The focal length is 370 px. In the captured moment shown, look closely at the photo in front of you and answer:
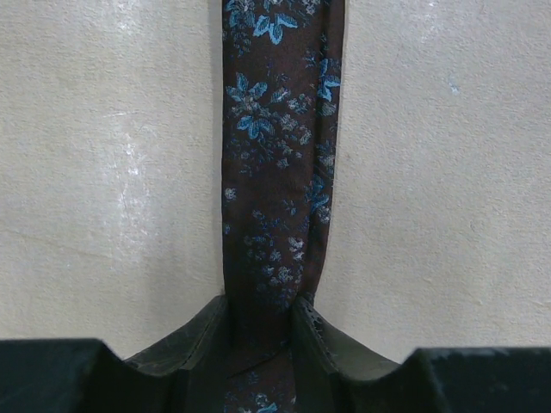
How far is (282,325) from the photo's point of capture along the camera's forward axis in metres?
0.139

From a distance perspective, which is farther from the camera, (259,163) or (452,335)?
(452,335)

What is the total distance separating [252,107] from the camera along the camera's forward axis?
0.122 metres

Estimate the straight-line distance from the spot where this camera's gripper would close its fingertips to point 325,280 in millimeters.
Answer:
28

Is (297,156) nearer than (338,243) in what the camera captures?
Yes

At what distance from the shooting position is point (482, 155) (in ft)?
0.462

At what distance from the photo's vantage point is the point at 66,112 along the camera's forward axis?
133mm

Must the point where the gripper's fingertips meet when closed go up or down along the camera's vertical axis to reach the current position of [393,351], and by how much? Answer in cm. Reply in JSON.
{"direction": "down", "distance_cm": 2.4}

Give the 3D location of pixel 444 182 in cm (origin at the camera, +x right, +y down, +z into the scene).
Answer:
(6.4, -0.9, 14.3)

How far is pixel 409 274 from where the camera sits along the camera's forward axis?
5.96 inches

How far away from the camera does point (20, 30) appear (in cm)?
12.6

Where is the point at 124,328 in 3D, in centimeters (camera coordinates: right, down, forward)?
(-6.3, 5.1, 15.4)

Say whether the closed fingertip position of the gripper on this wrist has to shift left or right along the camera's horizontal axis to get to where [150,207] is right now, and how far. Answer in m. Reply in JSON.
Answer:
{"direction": "left", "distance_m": 0.042}

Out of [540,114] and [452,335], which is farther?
[452,335]

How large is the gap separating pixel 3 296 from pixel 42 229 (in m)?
0.036

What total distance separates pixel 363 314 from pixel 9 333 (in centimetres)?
15.0

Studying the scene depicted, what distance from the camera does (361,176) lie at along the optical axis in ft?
0.464

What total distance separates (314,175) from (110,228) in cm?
8.1

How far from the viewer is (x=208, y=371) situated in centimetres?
8.3

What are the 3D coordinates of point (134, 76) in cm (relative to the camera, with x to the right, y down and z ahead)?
(-5.0, -4.6, 13.1)

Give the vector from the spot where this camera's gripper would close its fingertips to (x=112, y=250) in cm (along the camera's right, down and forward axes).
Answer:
(-5.9, -2.0, 0.0)

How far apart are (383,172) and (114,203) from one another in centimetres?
10.3

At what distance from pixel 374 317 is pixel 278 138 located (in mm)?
86

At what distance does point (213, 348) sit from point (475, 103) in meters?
0.123

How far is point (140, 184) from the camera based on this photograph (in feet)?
0.459
